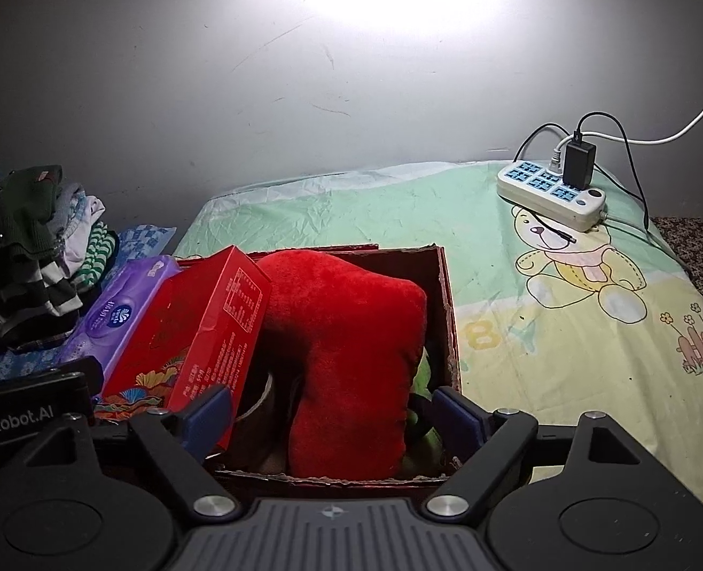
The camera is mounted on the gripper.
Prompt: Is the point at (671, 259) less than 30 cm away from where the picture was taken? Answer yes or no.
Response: no

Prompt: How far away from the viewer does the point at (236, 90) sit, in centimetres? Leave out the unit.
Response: 58.6

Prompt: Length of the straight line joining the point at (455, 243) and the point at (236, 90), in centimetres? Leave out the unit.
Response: 42.9

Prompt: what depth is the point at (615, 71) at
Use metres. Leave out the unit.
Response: 0.502

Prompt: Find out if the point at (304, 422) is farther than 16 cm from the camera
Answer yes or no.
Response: yes

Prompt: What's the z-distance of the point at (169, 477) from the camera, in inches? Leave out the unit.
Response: 2.4

